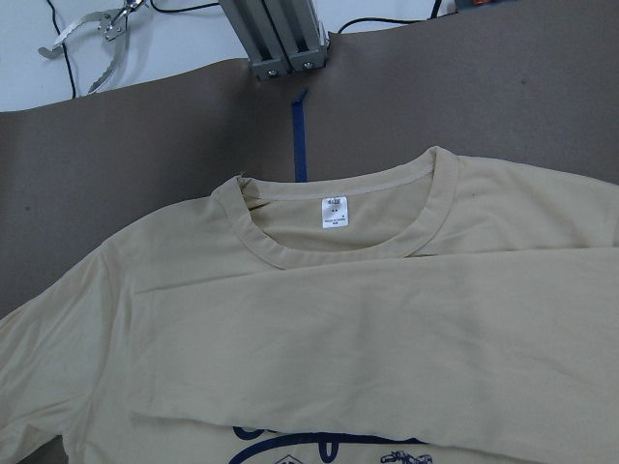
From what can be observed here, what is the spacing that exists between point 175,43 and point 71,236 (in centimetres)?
31.3

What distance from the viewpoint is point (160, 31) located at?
1.973ft

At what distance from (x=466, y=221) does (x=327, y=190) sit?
0.110 metres

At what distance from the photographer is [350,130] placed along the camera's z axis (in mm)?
375

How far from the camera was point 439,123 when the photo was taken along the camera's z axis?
359 millimetres

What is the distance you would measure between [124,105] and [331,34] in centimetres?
21.3

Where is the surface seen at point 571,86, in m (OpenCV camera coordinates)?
(0.200, -0.111, 0.343)

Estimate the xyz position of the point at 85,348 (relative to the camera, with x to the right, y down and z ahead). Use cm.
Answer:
(-18.7, 9.8, 37.1)

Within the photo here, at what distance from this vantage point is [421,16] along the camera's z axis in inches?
19.76

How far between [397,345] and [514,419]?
0.276 ft

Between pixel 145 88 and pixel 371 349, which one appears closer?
pixel 371 349

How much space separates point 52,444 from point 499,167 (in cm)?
41.1

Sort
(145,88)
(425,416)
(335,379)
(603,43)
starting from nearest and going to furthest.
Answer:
1. (425,416)
2. (335,379)
3. (603,43)
4. (145,88)

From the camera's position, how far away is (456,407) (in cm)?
29.4

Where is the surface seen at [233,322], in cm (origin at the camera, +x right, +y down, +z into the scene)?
(-6.0, 7.1, 34.8)

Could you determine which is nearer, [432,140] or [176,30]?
[432,140]

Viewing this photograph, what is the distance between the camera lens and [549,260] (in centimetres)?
30.8

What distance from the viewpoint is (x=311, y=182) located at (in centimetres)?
36.9

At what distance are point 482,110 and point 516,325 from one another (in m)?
0.167

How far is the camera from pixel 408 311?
32.0cm

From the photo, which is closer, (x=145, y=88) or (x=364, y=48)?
(x=364, y=48)

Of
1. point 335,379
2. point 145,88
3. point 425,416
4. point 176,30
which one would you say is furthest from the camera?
point 176,30

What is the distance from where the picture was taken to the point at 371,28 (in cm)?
50.8
